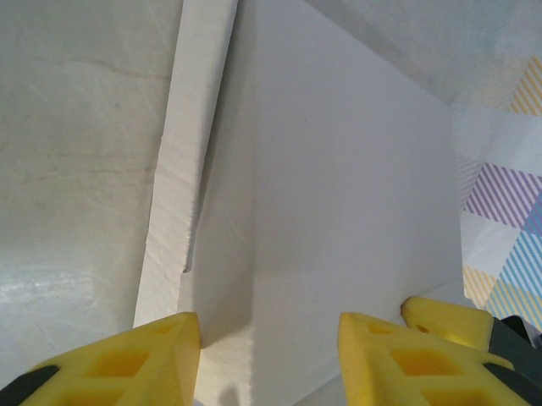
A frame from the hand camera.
Query: If I'm looking through this camera, how far away is the box seen at <340, 168>? Roughly is fine.
Result: Maybe 13 cm.
Query: Is the spot at pixel <43, 315> more than 7 cm from where the picture was taken? Return a boolean.
Result: true
Query: What distance is the spot at pixel <152, 365> from the camera at? Roughly is fine.
Result: Its depth is about 6 cm.
Query: the spot at pixel <111, 323> vs the spot at pixel <66, 268>, which is further away
Result: The more distant is the spot at pixel <111, 323>.
Query: What depth does the camera see the spot at pixel <321, 82> at? Roughly is fine.
Result: About 12 cm from the camera.
Query: Along the viewing direction, how far away is the spot at pixel <125, 264>? Roughly is fine.
Result: That's 12 cm.
